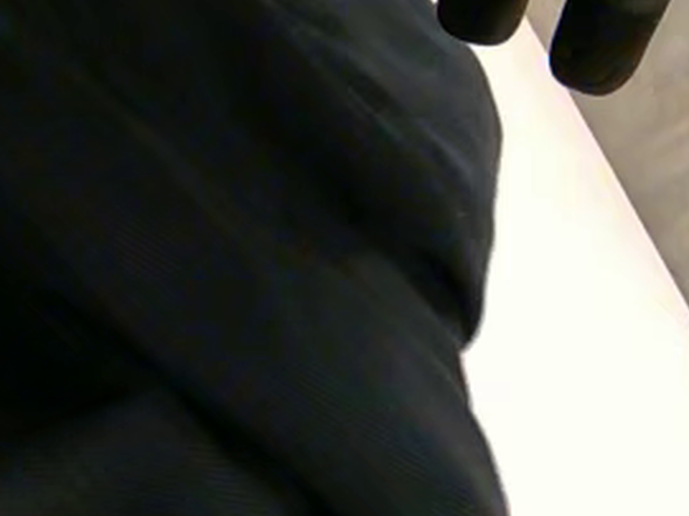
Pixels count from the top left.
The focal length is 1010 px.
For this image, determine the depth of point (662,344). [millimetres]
524 millimetres
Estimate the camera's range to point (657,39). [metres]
0.662 metres
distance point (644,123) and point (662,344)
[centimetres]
18.5 centimetres
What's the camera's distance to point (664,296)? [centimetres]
58.3 centimetres
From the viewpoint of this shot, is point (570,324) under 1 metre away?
yes
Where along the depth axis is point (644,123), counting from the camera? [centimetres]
65.8 centimetres
